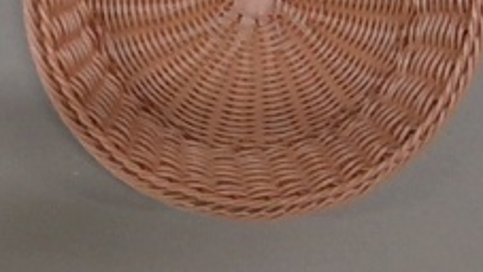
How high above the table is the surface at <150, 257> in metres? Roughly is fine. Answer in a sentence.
It's 0.00 m up.
